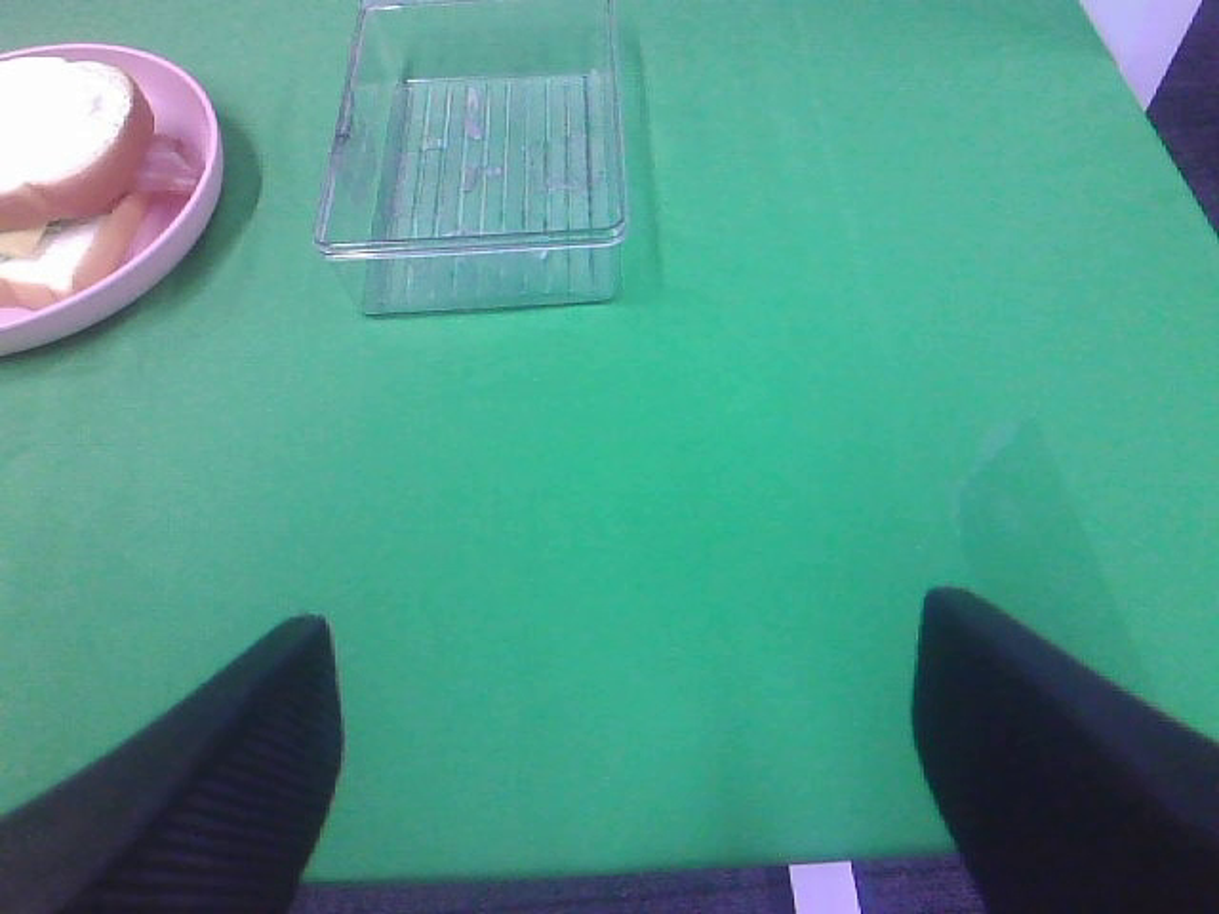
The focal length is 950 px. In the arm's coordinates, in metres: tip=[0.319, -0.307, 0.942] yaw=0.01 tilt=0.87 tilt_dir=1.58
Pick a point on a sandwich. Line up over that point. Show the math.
Sandwich: at (58, 162)
Going straight down, the gripper lands at: (595, 841)
Offset right in the picture ≈ -0.237 m
Offset up in the picture ≈ 0.277 m
Picture right, in the arm's axes = (cos(yaw), sin(yaw)) = (cos(0.01), sin(0.01)) = (1.000, 0.010)
Picture up, in the arm's axes = (-sin(yaw), cos(yaw)) = (-0.010, 1.000)
Move = offset right × picture right + offset up × picture up = -0.237 × (1.000, 0.010) + 0.277 × (-0.010, 1.000) = (-0.240, 0.275) m
New position = tip + move = (0.319, -0.307) + (-0.240, 0.275) = (0.079, -0.032) m
Distance to move = √((-0.240)² + 0.275²) = 0.365 m
Lined up before the move (within 0.02 m)? 0.365 ≥ 0.02, so no
